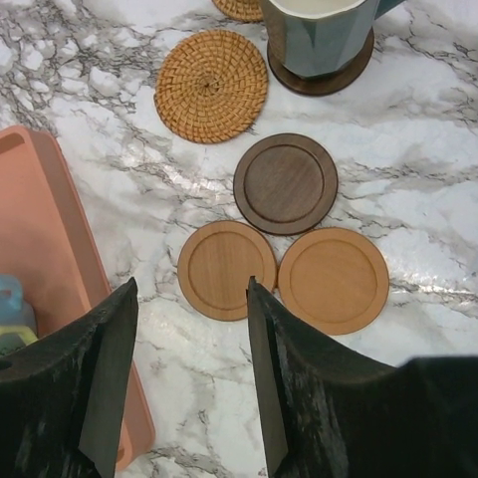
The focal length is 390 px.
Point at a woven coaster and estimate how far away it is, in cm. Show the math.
Location: (210, 94)
Endpoints: (200, 143), (223, 31)
Size in pixels = √((223 - 200)² + (143 - 31)²) = 114 px
Actual size ≈ 10.6 cm
Depth = focal length · actual size / size in pixels = 390 · 10.6 / 114 = 36.3 cm
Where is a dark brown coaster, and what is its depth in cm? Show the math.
Location: (286, 176)
Endpoints: (234, 184), (337, 184)
Size in pixels = 337 - 234 = 103 px
Actual size ≈ 8.8 cm
Depth = focal length · actual size / size in pixels = 390 · 8.8 / 103 = 33.3 cm
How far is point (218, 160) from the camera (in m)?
0.362
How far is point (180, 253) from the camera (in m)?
0.363
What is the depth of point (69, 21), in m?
0.408
